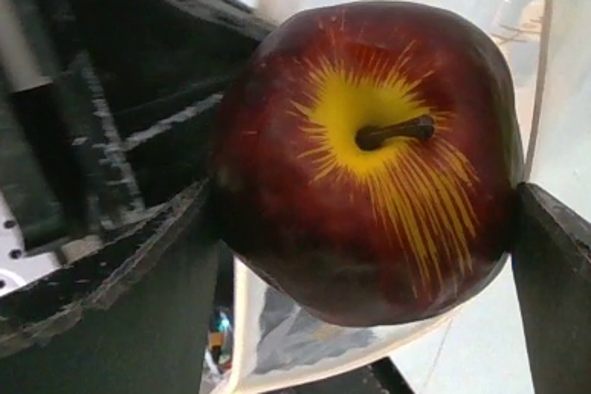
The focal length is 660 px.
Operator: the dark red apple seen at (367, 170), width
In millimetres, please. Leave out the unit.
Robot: 63
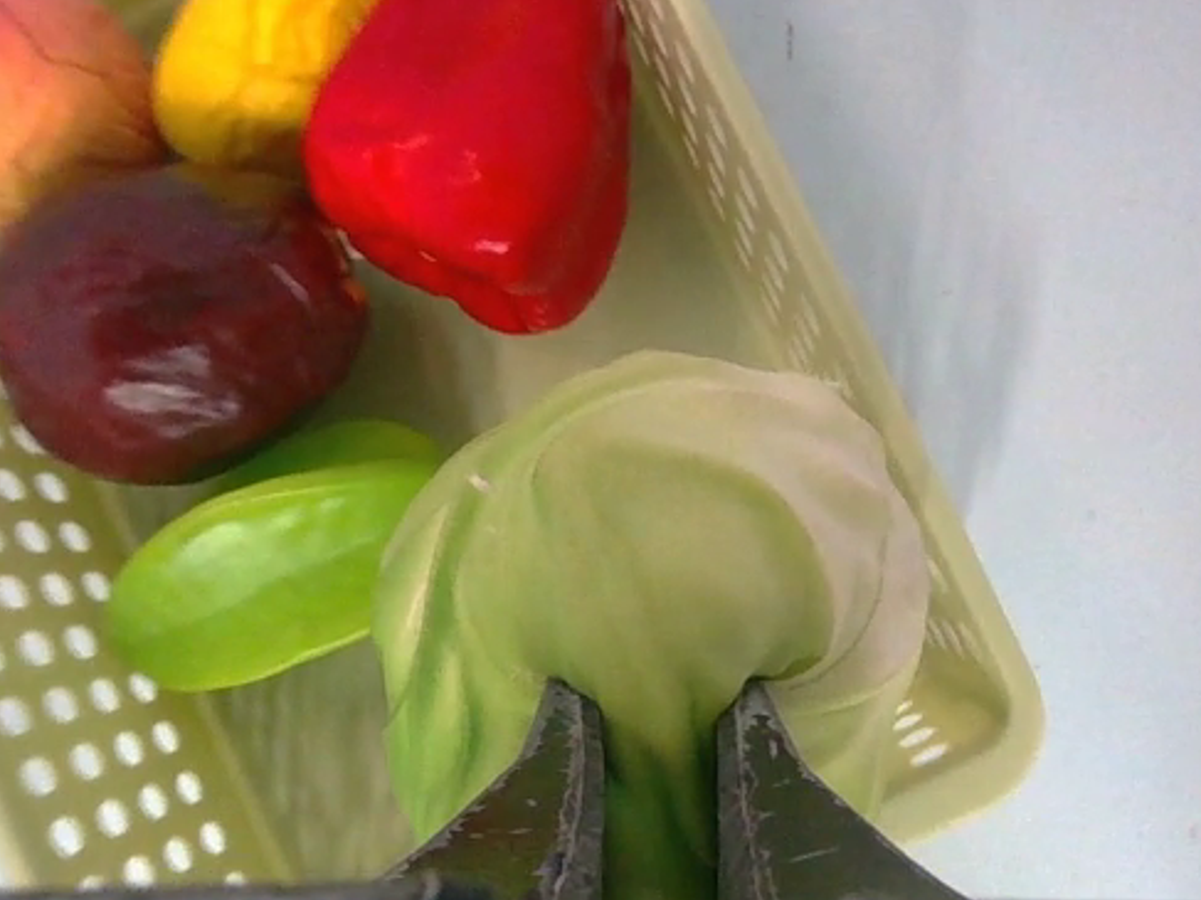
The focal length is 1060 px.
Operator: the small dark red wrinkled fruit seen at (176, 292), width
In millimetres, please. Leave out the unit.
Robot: 83
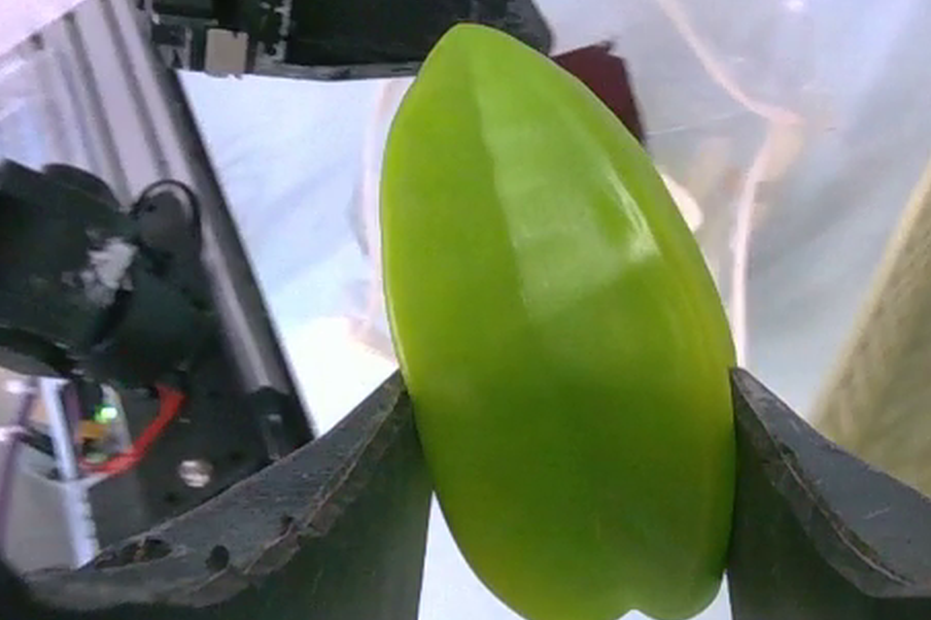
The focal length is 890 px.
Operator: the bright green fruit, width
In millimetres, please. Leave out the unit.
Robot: 46
